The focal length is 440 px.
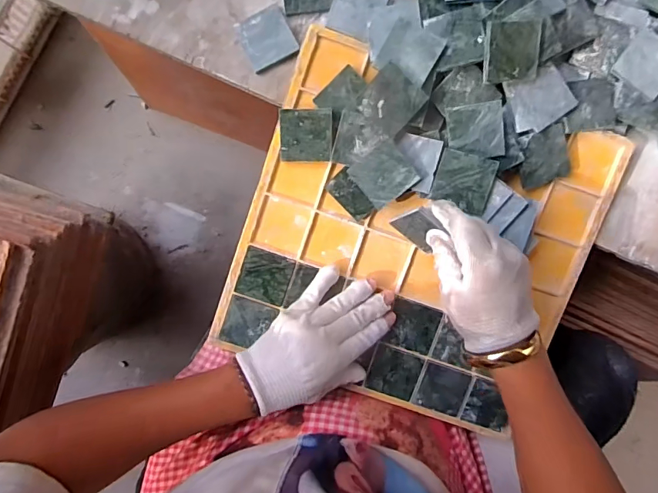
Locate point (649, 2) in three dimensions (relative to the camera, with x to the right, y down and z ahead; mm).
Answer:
(297, -227, 404)

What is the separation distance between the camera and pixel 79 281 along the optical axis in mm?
511

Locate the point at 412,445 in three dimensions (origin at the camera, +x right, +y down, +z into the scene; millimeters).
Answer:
(79, 188, 411)

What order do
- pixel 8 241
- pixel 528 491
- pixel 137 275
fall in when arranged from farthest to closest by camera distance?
1. pixel 137 275
2. pixel 8 241
3. pixel 528 491

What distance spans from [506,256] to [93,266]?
1.513 ft

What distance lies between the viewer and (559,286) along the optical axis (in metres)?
0.430

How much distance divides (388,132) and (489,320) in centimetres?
18.5

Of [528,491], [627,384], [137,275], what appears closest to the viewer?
[528,491]

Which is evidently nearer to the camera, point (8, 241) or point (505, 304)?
point (505, 304)

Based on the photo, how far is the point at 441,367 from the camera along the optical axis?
43.9 cm

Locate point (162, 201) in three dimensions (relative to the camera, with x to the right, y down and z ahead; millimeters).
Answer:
(-342, -93, 893)

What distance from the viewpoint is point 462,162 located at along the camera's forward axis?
387 mm

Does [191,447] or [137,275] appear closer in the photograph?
[191,447]

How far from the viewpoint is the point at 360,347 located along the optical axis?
1.327 ft

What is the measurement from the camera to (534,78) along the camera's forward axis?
1.265 ft

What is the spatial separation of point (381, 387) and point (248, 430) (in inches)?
5.37

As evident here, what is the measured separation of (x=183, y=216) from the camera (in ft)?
2.834

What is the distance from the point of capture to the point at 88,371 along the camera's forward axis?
815mm

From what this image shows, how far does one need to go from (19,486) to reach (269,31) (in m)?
0.408

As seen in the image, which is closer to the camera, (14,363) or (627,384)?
(14,363)

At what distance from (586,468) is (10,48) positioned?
1.032 metres

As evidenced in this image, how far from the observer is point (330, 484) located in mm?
302

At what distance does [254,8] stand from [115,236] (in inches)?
20.33
